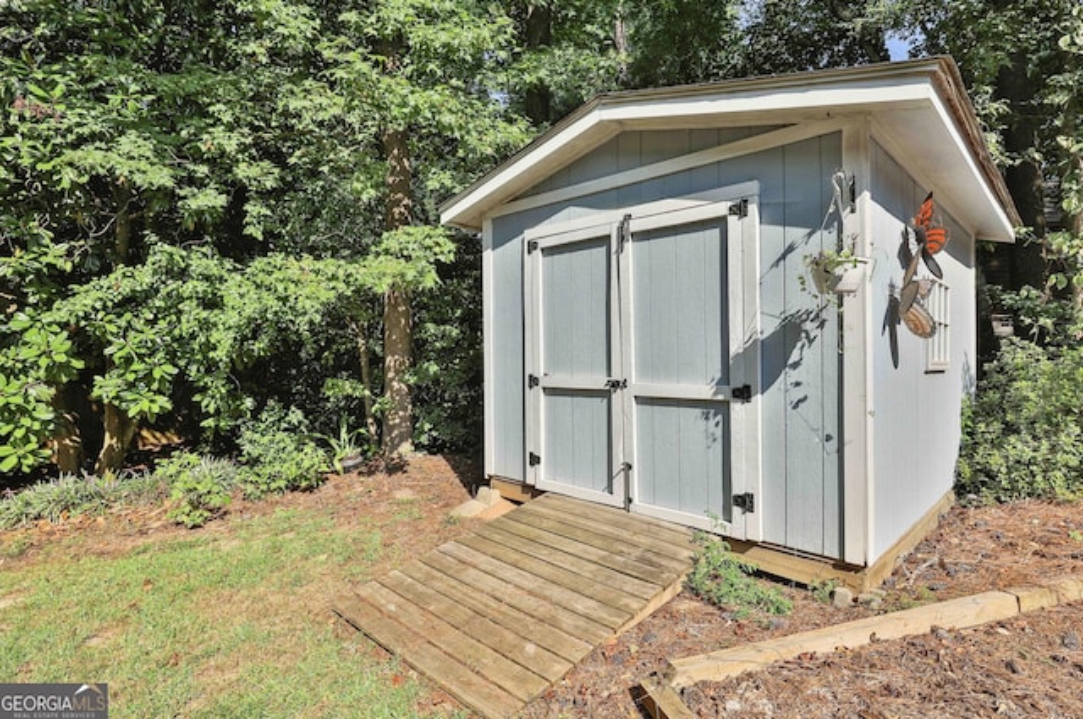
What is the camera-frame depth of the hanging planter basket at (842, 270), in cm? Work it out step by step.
Edge pixels: (807, 263), (869, 263)
Physical size parallel to the image plane ~ 30.7 cm
Apparent size = 869 - 807 = 62 px
Focal length ~ 560 px
Depth = focal length * physical size / apparent size = 560 * 30.7 / 62 = 277.3 cm
